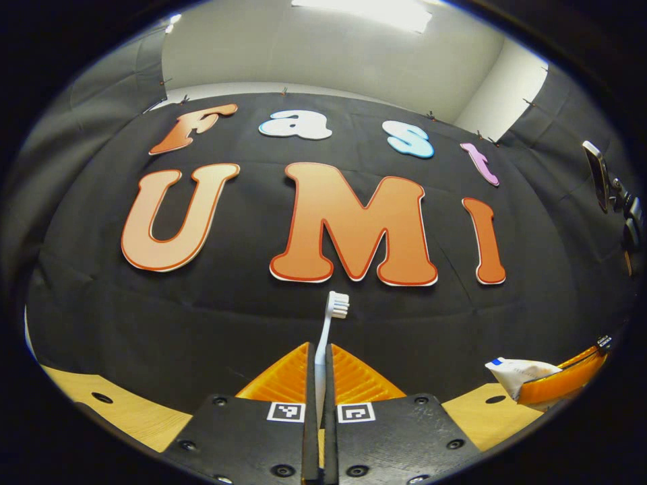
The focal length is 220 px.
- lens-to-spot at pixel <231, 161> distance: 49.1 centimeters.
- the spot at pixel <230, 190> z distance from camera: 44.6 centimeters.
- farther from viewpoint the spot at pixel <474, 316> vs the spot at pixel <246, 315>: The spot at pixel <474, 316>.
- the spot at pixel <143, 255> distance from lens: 33.6 centimeters.
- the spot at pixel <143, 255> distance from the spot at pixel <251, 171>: 33.5 centimeters.
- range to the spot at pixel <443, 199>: 52.5 centimeters.
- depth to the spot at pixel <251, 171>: 48.0 centimeters.
